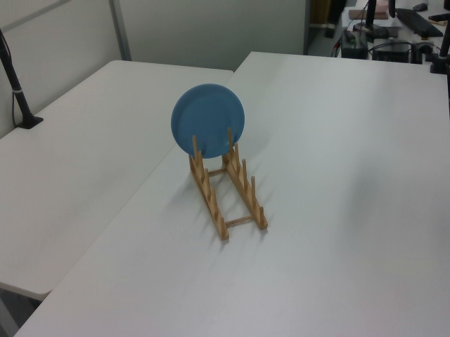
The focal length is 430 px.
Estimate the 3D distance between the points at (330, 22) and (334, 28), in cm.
2.0
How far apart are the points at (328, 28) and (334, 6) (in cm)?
5.7
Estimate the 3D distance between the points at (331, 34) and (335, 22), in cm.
4.0
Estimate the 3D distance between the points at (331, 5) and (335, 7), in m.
0.010
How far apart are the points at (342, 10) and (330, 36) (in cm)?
6.2
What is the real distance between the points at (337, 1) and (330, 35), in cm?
8.4
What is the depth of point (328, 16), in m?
0.944
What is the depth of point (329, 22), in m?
0.968
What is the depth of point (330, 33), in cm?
98.2
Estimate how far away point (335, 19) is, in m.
0.945
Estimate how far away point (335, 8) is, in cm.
93.1
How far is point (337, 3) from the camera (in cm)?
92.5
